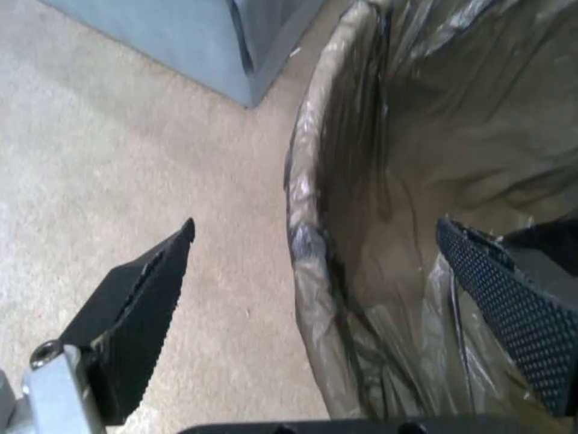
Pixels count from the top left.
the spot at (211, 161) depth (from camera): 0.436 metres
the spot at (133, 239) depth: 0.400 metres
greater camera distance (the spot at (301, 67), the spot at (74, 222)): The spot at (301, 67)
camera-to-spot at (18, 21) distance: 0.591 metres
